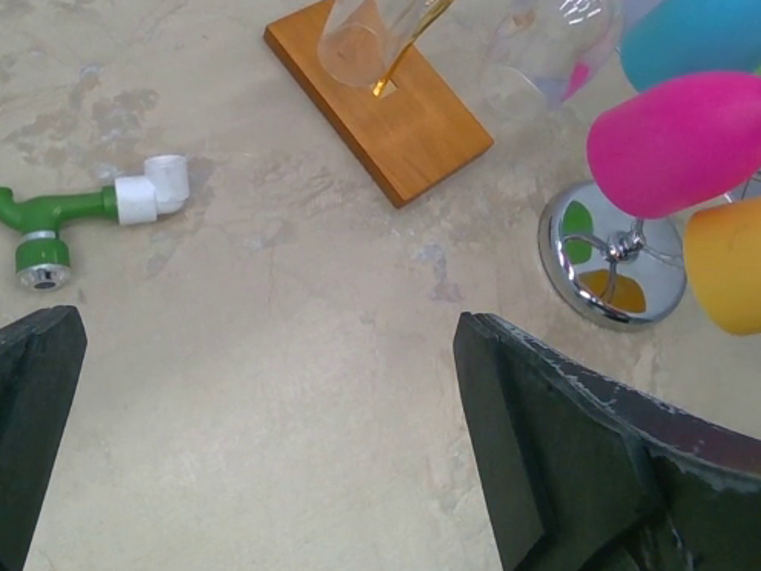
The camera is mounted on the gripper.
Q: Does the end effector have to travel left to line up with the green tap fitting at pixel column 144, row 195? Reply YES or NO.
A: YES.
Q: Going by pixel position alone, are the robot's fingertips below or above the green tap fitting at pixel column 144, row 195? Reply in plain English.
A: In the frame, the robot's fingertips are below the green tap fitting at pixel column 144, row 195.
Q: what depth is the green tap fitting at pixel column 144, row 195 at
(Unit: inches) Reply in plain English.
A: The camera is 20 inches from the green tap fitting at pixel column 144, row 195.
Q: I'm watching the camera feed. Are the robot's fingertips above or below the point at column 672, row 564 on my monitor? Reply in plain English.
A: In the image, the robot's fingertips are above the point at column 672, row 564.
